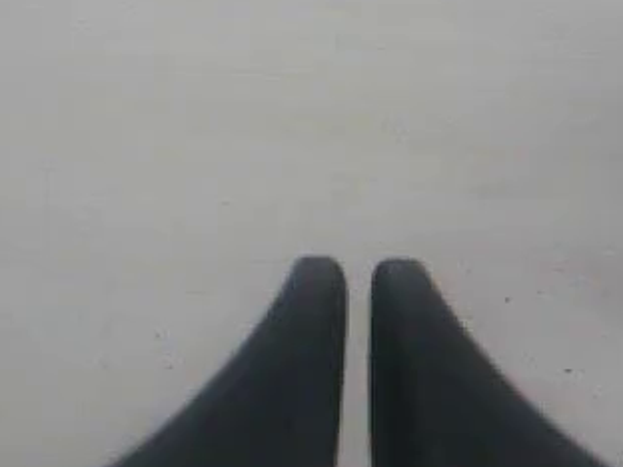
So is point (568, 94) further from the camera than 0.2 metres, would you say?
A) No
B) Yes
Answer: B)
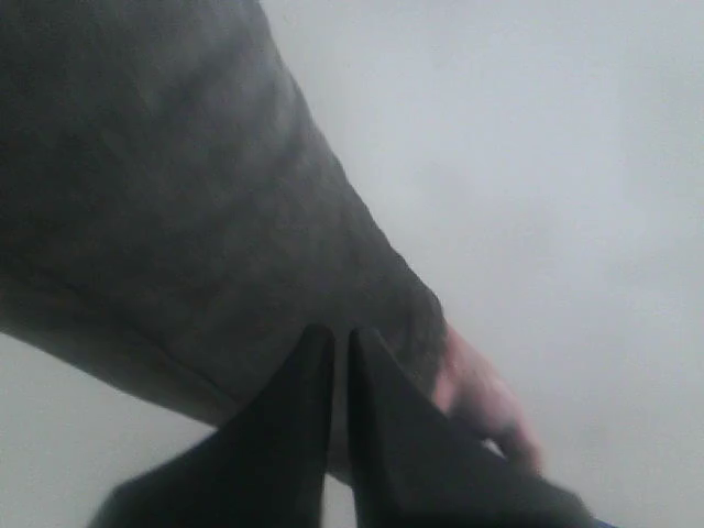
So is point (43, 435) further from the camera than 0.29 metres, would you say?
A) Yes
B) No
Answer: A)
